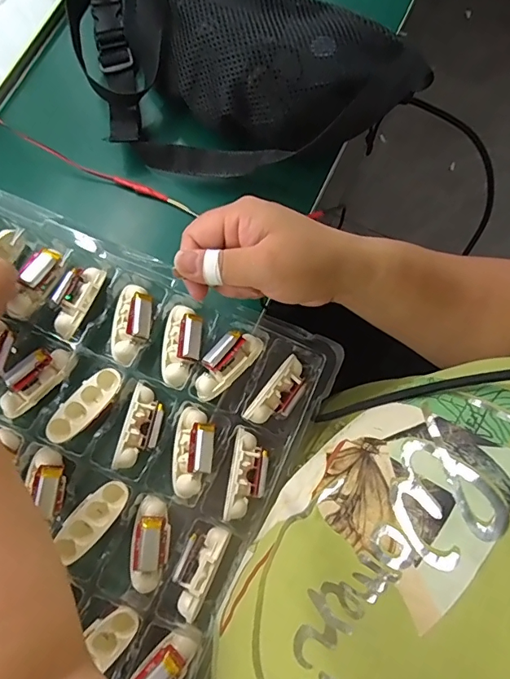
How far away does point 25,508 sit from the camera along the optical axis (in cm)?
26.6

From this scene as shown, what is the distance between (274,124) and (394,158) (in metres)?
0.920

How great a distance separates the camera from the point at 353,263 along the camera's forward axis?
30.0 cm

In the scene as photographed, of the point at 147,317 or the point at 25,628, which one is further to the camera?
the point at 147,317

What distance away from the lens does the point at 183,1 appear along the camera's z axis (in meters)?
0.369

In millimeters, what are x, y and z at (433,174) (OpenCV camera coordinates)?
(446, -413, 1158)

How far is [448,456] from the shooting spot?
23.3 cm

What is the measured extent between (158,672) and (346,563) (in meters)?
0.173

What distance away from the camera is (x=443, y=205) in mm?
1213

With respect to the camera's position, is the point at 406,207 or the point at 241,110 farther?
the point at 406,207

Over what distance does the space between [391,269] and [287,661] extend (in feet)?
0.758

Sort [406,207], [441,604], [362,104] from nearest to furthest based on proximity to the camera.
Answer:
[441,604]
[362,104]
[406,207]

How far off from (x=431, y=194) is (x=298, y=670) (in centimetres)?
122.2

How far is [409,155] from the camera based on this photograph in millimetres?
1146

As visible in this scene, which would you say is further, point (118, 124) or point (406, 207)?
point (406, 207)

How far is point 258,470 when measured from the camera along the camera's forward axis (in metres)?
0.346

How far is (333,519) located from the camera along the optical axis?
0.829 feet

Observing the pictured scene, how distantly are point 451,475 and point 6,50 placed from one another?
54.8 centimetres

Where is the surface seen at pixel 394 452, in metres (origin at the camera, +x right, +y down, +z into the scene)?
(0.076, 0.061, 0.251)

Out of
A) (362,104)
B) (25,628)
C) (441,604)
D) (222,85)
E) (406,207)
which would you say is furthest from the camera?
(406,207)

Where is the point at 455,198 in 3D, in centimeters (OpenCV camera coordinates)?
(51.1, -36.0, 117.7)

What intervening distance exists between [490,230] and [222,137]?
3.862ft

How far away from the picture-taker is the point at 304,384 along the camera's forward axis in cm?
36.1
